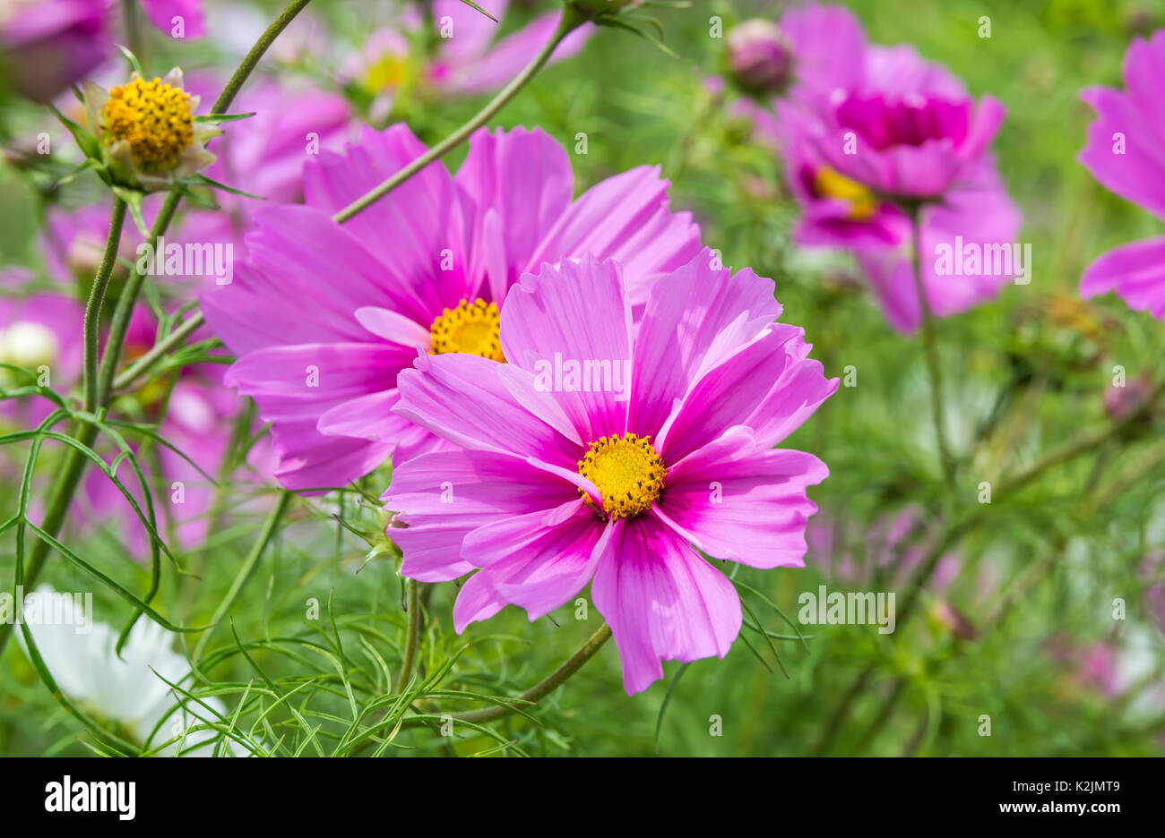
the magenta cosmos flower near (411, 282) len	8.7 cm
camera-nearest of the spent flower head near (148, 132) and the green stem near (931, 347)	the spent flower head
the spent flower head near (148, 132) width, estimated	2.3 cm
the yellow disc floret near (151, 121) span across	1.5 cm
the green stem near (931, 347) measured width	0.3 cm
